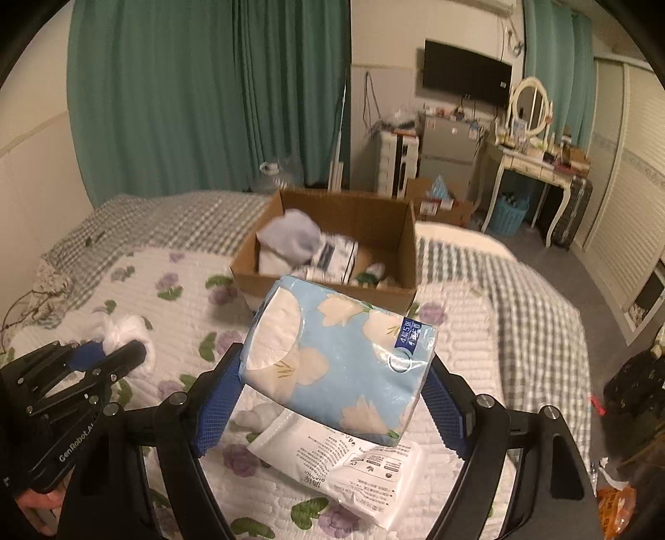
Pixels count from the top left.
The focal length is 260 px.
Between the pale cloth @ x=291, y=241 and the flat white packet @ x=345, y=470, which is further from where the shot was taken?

pale cloth

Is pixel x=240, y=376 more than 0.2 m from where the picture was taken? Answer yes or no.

No.

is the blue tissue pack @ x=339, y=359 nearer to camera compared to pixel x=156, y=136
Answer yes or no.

Yes.

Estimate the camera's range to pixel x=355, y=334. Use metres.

0.10

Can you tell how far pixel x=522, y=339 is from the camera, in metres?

0.30

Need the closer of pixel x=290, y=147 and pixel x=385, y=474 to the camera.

pixel x=385, y=474

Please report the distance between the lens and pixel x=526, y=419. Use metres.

0.06

